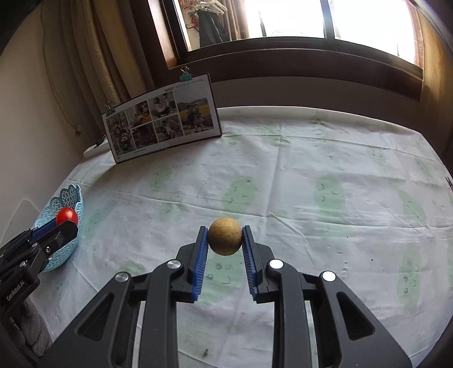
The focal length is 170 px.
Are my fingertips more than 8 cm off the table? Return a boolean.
False.

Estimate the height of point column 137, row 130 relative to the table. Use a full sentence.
Relative to the table, the height of point column 137, row 130 is 6.1 cm.

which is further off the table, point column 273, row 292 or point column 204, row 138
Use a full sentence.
The one that's higher is point column 273, row 292.

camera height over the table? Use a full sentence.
The lens's height over the table is 17.4 cm.

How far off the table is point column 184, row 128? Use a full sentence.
Measured up from the table, point column 184, row 128 is at 3.2 cm.

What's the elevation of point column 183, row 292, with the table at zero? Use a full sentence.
Measured up from the table, point column 183, row 292 is at 10.1 cm.

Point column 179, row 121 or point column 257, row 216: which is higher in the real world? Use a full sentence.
Of point column 179, row 121 and point column 257, row 216, point column 179, row 121 is higher.

